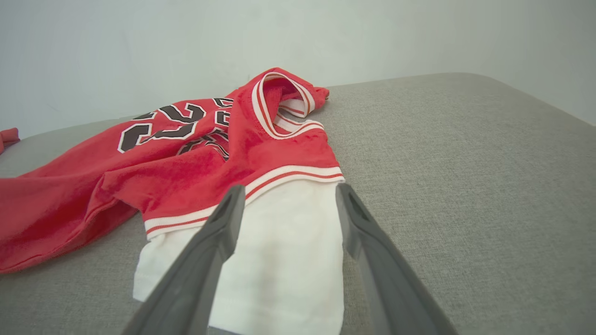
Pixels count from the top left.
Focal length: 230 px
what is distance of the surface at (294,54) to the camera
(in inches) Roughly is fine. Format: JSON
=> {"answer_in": 21}
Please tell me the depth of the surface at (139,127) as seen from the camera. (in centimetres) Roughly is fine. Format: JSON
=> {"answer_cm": 24}
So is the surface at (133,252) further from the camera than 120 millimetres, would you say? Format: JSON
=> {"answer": true}
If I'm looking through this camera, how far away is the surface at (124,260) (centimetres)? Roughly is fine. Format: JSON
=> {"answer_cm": 17}
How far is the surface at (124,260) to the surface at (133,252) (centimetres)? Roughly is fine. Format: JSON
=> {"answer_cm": 1}
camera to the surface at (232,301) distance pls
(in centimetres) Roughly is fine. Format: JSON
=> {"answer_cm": 14}
